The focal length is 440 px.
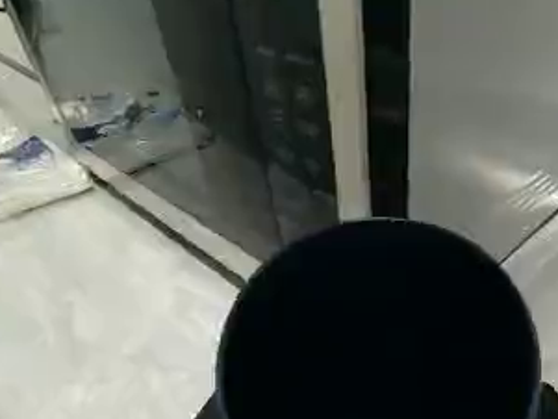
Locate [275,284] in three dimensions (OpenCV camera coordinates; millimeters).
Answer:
(-1, 22, 126)

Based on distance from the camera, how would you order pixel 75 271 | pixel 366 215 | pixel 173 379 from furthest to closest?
pixel 75 271
pixel 173 379
pixel 366 215

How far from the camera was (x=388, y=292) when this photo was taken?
13.5 centimetres

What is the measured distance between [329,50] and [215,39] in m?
0.08

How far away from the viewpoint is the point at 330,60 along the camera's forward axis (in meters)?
0.19

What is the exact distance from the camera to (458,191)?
0.25m

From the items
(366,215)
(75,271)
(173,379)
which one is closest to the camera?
(366,215)

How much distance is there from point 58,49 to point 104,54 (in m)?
0.09

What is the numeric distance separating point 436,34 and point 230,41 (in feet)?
0.34

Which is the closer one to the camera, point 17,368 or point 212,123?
point 212,123

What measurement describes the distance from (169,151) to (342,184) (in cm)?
18.5

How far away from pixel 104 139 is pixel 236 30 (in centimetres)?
27.3

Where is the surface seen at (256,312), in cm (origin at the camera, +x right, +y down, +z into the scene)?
(-0.6, 2.9, 12.2)

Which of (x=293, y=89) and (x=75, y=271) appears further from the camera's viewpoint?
(x=75, y=271)

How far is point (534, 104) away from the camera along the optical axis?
27.5cm

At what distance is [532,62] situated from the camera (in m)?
0.25

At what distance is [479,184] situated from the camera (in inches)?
10.39

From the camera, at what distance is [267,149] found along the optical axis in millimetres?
262

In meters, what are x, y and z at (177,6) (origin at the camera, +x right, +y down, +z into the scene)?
(-0.051, -0.106, 0.272)

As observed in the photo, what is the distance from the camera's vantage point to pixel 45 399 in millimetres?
332

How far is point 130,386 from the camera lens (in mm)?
326

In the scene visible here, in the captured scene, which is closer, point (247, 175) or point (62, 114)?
point (247, 175)

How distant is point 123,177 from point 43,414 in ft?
0.77
